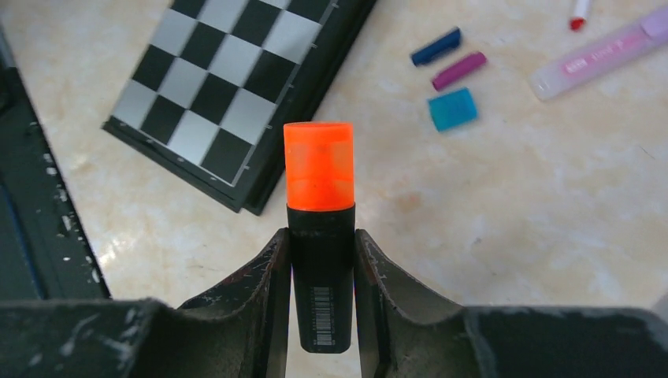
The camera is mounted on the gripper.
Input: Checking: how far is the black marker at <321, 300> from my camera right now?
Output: 0.143 metres.
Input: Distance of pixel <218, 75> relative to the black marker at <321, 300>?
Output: 0.213 metres.
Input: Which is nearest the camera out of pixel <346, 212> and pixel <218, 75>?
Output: Pixel <346, 212>.
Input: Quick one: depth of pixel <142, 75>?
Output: 0.296 metres.
